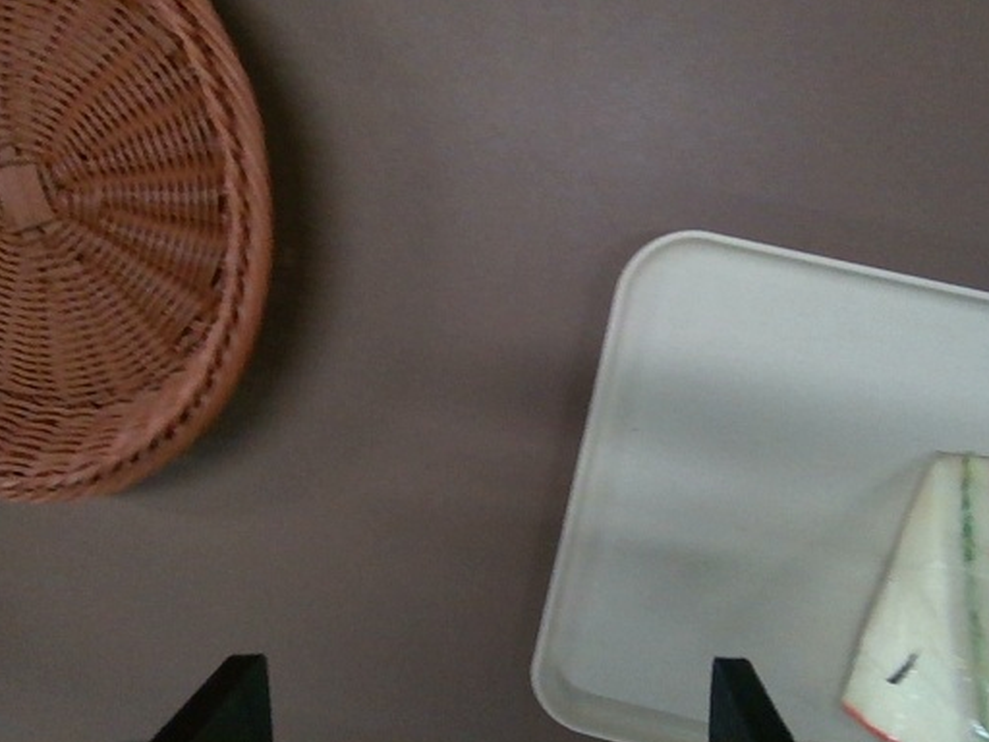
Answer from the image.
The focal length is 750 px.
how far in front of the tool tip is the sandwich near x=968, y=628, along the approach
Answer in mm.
approximately 189 millimeters

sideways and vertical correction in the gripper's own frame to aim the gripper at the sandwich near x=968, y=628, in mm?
217 millimeters right, 80 millimeters down

